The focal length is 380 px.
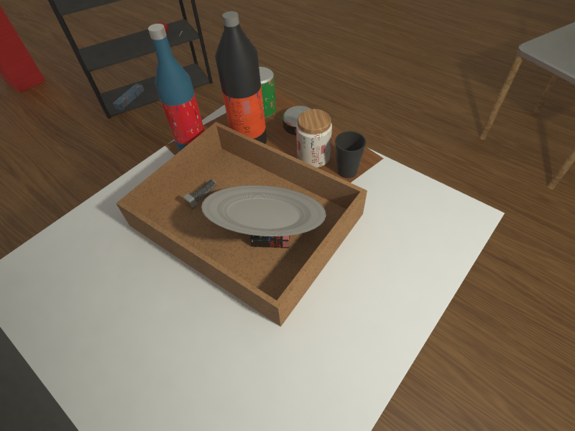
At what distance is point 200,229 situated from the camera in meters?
0.80

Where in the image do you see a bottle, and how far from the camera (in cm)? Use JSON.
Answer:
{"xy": [175, 91], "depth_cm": 80.4}

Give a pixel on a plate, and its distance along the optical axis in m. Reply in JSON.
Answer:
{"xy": [263, 210], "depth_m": 0.767}

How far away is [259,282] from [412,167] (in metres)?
1.27

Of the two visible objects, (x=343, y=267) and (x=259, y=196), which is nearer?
(x=343, y=267)

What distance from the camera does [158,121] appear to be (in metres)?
2.05

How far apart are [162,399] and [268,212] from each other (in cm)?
37.0

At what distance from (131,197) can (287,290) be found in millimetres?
384

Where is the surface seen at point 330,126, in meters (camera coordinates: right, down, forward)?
(0.096, -0.195, 0.844)

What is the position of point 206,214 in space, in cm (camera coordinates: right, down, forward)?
(-14.8, -0.2, 70.2)

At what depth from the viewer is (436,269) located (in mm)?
728

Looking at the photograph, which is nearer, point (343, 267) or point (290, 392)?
point (290, 392)

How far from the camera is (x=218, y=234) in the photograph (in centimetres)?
79.5

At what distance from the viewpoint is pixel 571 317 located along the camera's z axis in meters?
1.30

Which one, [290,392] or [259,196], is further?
[259,196]

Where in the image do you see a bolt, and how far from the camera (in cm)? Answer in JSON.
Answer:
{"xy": [198, 195], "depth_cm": 83.5}

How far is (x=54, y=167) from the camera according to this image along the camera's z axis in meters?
1.87

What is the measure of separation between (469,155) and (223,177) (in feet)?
4.48

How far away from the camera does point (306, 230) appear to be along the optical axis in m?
0.68

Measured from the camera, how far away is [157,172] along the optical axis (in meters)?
0.81
